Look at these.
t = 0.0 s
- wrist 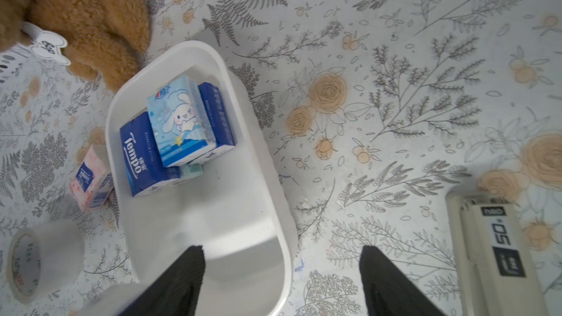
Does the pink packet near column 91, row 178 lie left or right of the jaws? left
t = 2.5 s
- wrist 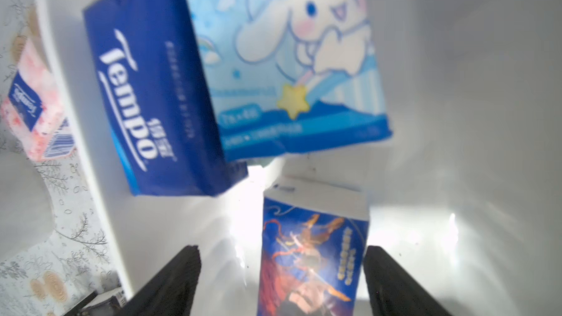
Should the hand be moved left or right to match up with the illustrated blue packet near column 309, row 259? right
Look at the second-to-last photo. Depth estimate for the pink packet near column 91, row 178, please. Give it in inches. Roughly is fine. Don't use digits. eleven inches
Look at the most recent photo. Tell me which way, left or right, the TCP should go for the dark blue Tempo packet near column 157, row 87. left
